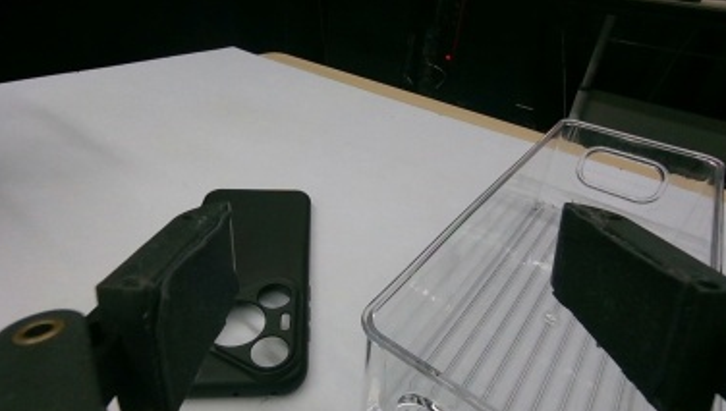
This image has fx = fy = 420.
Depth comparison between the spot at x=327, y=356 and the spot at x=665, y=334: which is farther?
the spot at x=327, y=356
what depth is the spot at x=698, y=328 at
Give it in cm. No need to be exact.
about 6 cm
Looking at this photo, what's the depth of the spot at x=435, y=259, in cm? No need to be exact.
about 18 cm
